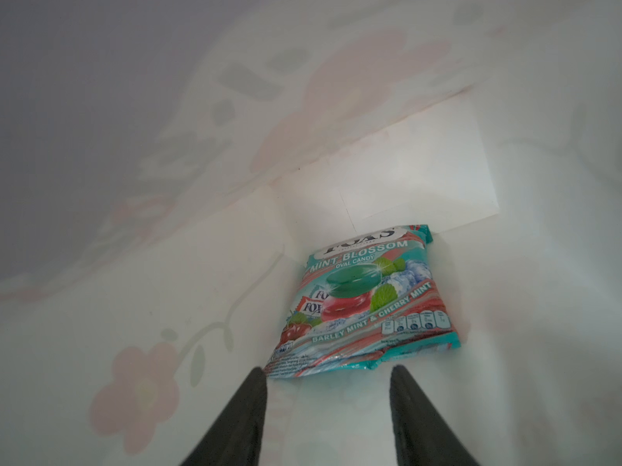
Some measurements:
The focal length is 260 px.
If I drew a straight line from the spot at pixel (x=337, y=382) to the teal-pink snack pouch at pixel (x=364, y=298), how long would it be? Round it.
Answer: ~0.06 metres.
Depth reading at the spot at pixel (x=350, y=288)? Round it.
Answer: ~0.22 metres.
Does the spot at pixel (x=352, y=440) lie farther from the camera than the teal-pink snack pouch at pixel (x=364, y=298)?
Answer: No.
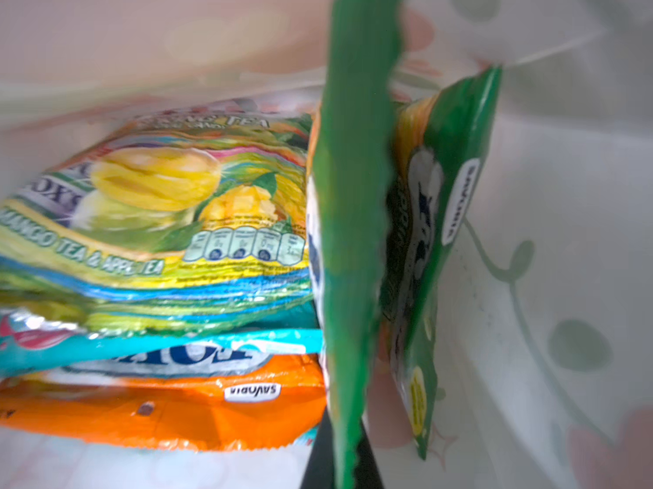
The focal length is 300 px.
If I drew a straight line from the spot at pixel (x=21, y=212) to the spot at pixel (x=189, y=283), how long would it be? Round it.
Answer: ~0.08 metres.
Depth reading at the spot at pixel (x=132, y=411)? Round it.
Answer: ~0.12 metres.
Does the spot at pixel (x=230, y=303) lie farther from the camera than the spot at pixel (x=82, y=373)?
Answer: No.
